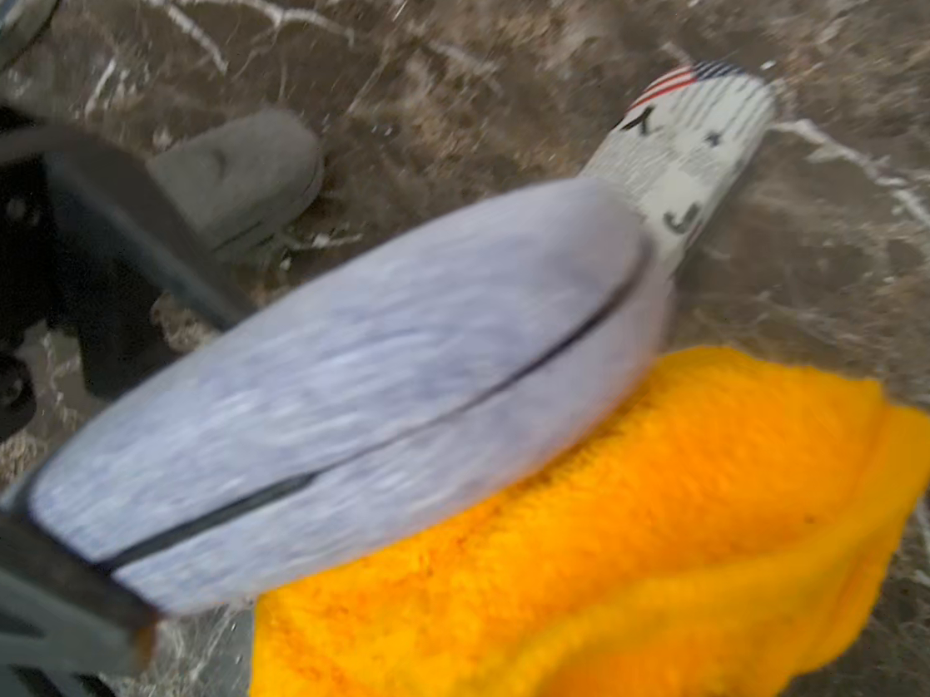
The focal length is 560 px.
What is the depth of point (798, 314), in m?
0.252
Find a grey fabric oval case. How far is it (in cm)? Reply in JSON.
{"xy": [414, 381], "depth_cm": 6.3}
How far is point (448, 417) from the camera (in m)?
0.065
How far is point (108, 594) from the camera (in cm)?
9.0
